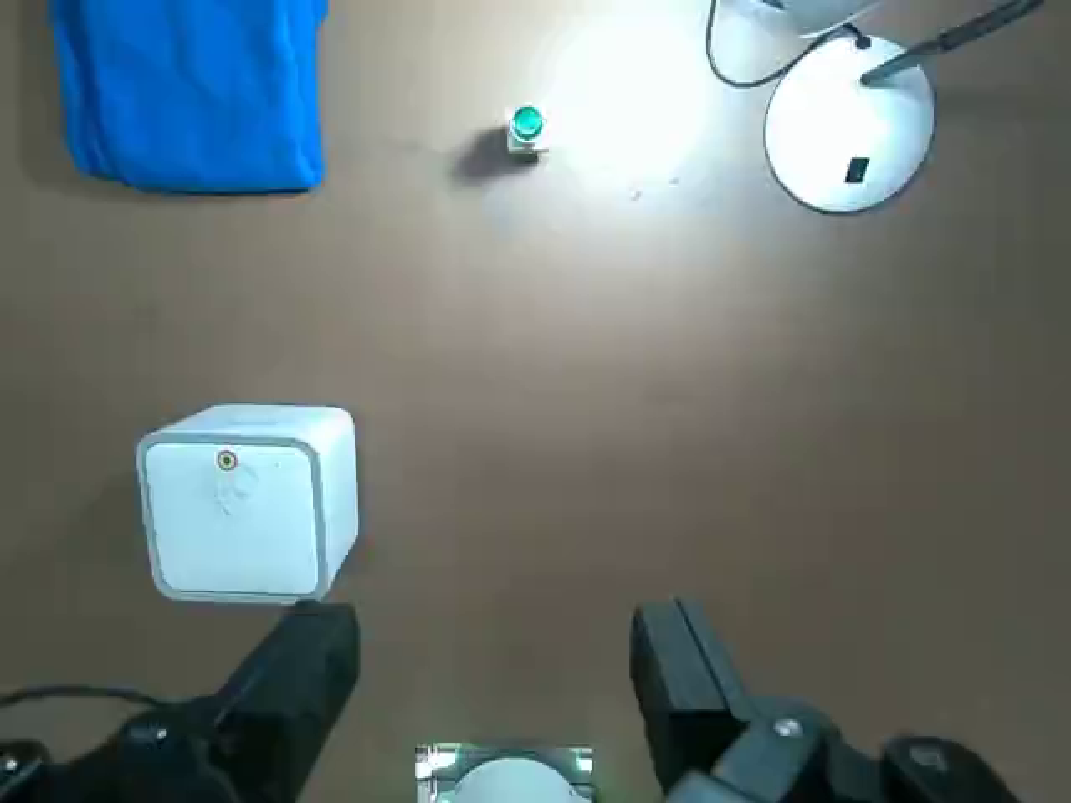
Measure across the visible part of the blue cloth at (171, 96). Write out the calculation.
True span ~ 21.2 cm
Edges: (62, 96), (315, 96)
Span in the image = 315 - 62 = 253 px
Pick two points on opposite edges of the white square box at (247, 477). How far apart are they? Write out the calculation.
True span ~ 17.0 cm
Edges: (247, 405), (247, 601)
Span in the image = 601 - 405 = 196 px
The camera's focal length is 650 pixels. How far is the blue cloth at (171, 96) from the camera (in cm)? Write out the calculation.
Distance = focal length * true span / span in the image = 650 * 21.2 / 253 = 54.5 cm
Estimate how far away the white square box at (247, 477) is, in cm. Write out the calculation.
Distance = focal length * true span / span in the image = 650 * 17.0 / 196 = 56.4 cm
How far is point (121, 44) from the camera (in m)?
0.52
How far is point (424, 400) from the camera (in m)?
0.62
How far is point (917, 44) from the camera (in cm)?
53.5
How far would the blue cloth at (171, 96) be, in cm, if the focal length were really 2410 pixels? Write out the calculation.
Distance = focal length * true span / span in the image = 2410 * 21.2 / 253 = 201.9 cm
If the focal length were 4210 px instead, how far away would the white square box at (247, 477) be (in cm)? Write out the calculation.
Distance = focal length * true span / span in the image = 4210 * 17.0 / 196 = 365.2 cm
